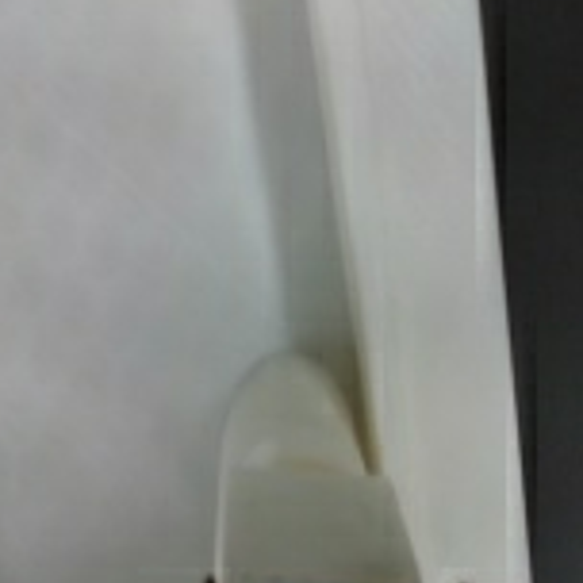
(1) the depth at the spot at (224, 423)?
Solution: The spot at (224, 423) sits about 0.142 m away.
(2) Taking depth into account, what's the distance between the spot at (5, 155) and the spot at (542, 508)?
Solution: 0.136 m
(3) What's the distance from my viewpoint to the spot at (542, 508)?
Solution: Roughly 0.154 m from the viewpoint.
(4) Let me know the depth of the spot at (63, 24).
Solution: Its depth is about 0.128 m.
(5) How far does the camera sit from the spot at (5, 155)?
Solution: Roughly 0.131 m from the viewpoint.
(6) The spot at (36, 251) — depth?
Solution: It's 0.134 m away.
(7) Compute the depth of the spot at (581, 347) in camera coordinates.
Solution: Approximately 0.149 m.
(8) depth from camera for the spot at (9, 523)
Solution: Approximately 0.143 m.
